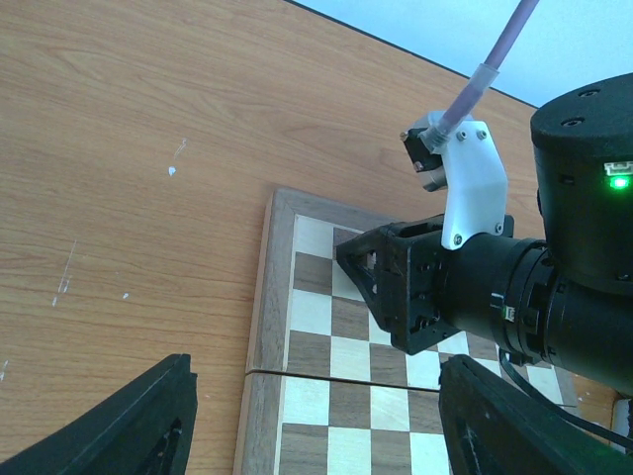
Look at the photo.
The axial distance from the jaws to the checked wooden board at pixel (337, 401) is 11.5 centimetres.
The left-right offset of the checked wooden board at pixel (337, 401) with respect to the end effector is 1.3 centimetres right.
